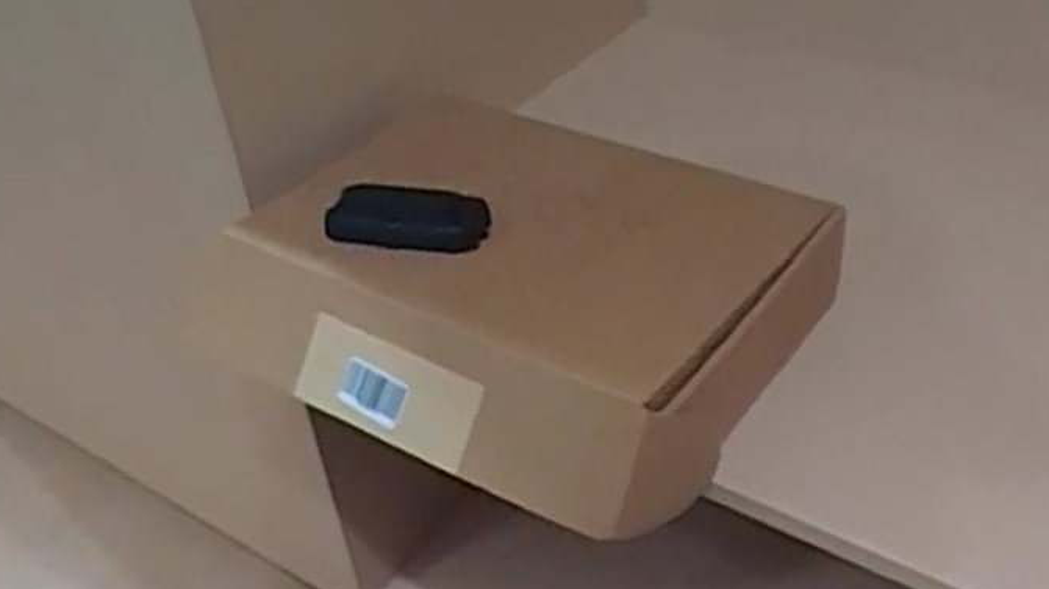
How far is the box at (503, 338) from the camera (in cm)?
78.4
